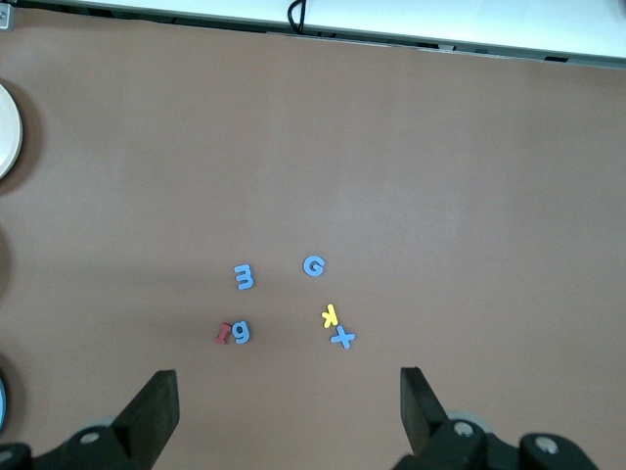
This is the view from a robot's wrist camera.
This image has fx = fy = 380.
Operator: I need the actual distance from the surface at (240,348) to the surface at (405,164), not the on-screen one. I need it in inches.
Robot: 15.4
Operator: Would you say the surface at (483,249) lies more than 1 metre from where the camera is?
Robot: no
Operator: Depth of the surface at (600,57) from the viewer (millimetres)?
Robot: 598
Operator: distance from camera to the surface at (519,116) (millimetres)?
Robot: 604
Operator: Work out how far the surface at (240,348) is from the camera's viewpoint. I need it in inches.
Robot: 23.5
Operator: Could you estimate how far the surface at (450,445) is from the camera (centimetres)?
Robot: 9.8
